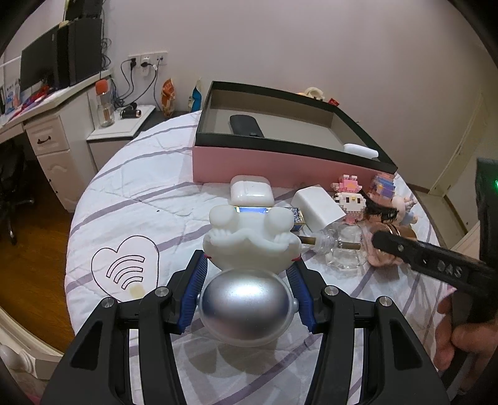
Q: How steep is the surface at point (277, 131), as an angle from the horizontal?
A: 0°
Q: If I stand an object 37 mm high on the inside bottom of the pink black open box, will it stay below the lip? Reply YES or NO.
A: YES
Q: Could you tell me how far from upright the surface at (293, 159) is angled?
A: 7°
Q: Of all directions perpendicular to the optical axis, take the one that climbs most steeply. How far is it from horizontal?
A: 44°
